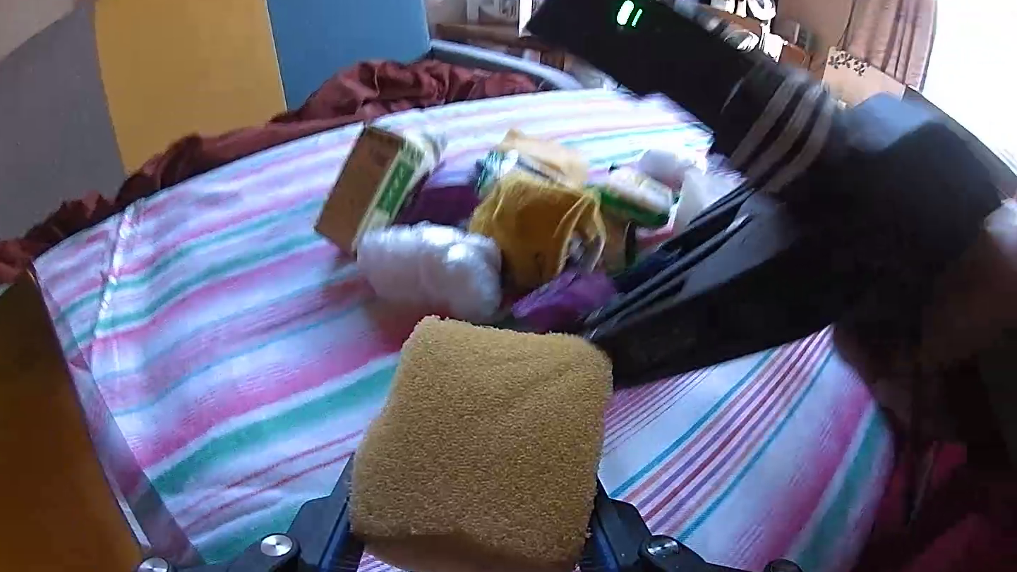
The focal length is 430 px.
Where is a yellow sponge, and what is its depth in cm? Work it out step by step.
Location: (485, 454)
Opposite edges: (365, 434), (597, 471)
Size in pixels = √((597 − 365)² + (471 − 434)²) = 235 px
Physical size ≈ 5.5 cm
Distance = focal length × physical size ÷ size in pixels = 430 × 5.5 ÷ 235 = 10.1 cm
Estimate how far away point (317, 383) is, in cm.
18.7
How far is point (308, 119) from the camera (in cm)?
51.6
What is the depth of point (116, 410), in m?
0.17
